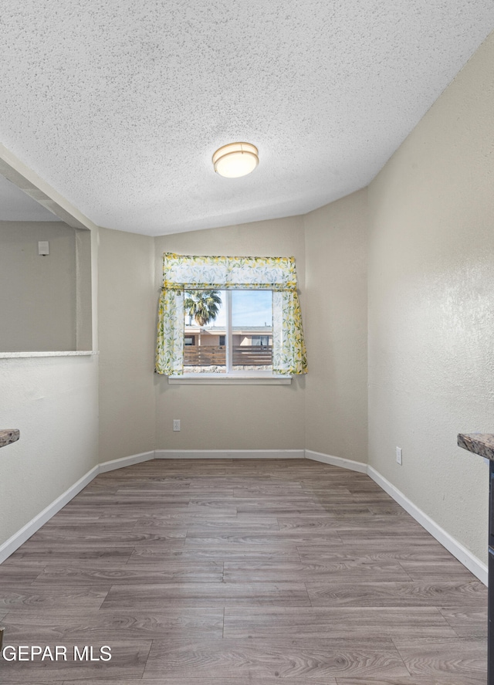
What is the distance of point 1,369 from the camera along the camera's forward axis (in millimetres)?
2135

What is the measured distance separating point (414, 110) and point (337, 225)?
4.48 feet

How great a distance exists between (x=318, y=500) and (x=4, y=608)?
1976mm

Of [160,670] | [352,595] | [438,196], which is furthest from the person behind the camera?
[438,196]

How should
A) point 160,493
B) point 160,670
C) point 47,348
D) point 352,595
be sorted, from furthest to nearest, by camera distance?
point 47,348 > point 160,493 > point 352,595 > point 160,670

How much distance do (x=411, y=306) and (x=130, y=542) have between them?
2.32m

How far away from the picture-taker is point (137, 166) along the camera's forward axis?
254 cm

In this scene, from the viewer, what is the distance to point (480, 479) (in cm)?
186

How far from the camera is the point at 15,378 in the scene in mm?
2256

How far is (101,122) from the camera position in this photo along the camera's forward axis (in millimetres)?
2045

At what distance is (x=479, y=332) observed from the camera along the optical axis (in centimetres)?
187

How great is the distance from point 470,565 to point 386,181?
263 cm

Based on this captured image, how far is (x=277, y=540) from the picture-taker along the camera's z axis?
223 cm

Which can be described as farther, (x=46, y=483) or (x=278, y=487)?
(x=278, y=487)

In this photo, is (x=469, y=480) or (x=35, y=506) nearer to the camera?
(x=469, y=480)

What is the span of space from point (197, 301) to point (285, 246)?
1.07 meters

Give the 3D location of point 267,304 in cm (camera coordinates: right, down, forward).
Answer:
(22, -40, 404)

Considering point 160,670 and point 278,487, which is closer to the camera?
point 160,670

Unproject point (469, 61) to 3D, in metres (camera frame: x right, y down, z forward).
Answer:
(1.11, -1.40, 1.90)

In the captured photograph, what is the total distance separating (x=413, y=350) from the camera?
2.57 m

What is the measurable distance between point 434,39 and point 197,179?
1.64 m

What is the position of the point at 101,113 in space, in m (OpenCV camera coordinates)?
(-0.75, -1.19, 1.97)

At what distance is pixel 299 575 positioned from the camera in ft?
6.20
